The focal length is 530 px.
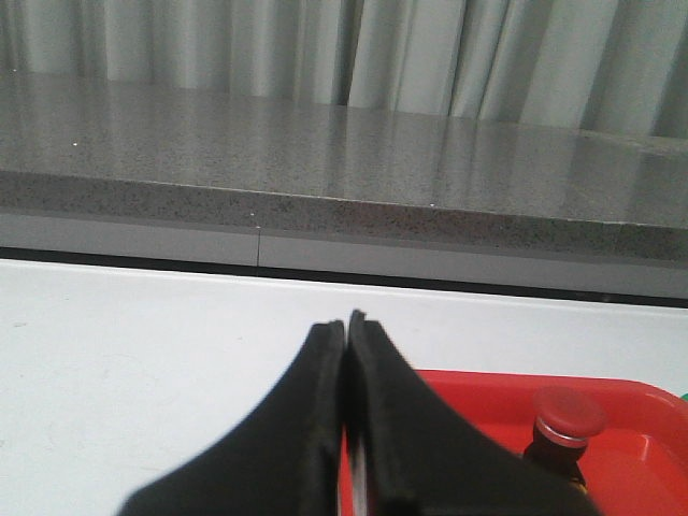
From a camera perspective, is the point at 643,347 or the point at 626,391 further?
the point at 643,347

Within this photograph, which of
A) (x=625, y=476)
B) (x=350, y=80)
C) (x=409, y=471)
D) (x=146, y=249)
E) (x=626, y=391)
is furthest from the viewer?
(x=350, y=80)

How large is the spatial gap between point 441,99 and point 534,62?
0.622 feet

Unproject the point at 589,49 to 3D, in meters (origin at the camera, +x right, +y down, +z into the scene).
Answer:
(0.467, -0.351, 1.015)

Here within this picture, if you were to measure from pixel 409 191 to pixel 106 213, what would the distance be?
318 millimetres

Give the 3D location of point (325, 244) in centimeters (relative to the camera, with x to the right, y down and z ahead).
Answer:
(-2.1, 1.1, 56.7)

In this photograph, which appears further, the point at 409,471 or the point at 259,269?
the point at 259,269

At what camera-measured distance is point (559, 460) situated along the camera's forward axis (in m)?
0.280

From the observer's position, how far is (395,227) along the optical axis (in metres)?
0.554

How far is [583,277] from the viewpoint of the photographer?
1.963ft

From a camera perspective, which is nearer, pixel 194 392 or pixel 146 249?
pixel 194 392

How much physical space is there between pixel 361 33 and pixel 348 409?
3.288 ft

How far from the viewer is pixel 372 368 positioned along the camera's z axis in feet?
0.302

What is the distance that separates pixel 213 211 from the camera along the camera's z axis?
541mm

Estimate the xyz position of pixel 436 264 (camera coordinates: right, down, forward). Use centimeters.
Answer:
(10.2, 3.4, 58.4)

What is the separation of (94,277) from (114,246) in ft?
0.137

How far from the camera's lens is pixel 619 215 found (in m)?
0.580

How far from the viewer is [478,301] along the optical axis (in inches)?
22.32

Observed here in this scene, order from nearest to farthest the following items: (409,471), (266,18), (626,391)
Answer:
(409,471), (626,391), (266,18)

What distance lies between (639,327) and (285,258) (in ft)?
1.235

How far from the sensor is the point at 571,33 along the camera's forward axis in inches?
39.74

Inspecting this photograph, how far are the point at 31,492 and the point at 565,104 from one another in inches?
41.72

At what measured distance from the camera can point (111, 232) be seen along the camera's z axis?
0.551m
